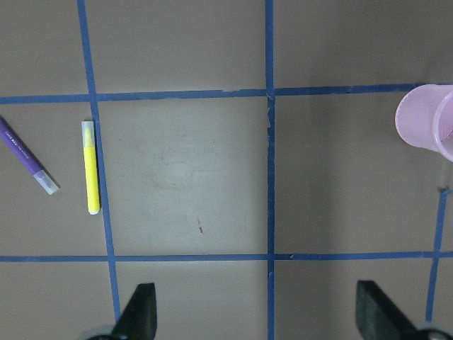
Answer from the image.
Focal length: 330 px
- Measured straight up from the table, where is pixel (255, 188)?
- 0.0 cm
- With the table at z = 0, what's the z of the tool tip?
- 30.7 cm
